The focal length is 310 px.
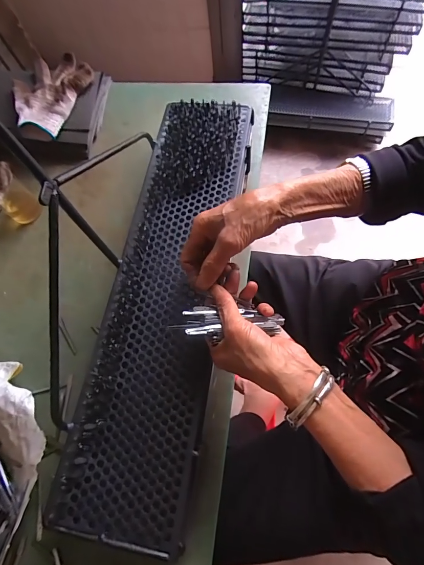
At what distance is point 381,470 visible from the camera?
0.240 m

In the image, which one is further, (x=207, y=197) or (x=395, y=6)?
(x=395, y=6)

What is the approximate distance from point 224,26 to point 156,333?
131.4 centimetres

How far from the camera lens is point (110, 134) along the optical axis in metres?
0.639

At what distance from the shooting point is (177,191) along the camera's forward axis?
453mm

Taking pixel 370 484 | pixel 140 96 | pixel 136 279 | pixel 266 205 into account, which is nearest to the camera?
pixel 370 484

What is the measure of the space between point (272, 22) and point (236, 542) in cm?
153.0

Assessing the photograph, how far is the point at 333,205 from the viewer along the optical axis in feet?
1.142

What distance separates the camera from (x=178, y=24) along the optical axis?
132.4 cm

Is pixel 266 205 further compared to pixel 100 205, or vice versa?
pixel 100 205

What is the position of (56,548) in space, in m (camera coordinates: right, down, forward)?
(-0.183, 0.313, 0.359)

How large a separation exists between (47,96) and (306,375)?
657mm

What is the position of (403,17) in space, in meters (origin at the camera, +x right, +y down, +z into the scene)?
(0.641, -0.884, 1.042)

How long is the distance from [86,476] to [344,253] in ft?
3.151

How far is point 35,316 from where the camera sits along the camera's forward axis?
0.482 meters

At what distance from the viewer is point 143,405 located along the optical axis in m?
0.351

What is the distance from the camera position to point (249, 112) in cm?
49.7

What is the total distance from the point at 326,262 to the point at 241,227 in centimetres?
27.3

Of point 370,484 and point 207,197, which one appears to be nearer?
point 370,484

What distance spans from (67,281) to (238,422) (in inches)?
18.68

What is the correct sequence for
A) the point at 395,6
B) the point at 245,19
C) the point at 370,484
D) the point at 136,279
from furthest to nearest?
the point at 245,19 > the point at 395,6 > the point at 136,279 > the point at 370,484

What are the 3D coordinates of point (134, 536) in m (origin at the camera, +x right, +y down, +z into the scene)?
(-0.078, 0.257, 0.307)

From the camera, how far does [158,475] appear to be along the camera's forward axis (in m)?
0.322
